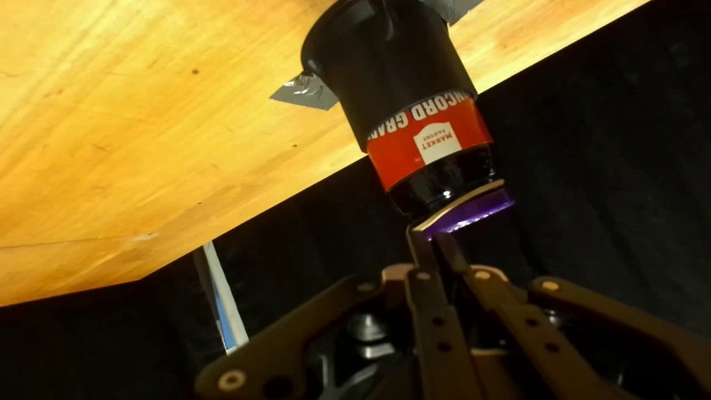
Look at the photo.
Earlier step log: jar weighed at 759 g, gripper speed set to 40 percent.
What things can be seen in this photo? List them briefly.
Labelled jar, black holder, silver tape, wooden board, gripper, dark backdrop
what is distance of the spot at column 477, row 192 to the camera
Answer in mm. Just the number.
230
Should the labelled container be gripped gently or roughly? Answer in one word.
Gently
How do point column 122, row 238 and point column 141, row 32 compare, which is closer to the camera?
point column 141, row 32
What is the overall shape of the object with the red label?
Roughly cylindrical, like a jar
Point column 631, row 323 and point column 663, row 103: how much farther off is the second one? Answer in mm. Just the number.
553
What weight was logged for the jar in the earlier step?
759 g
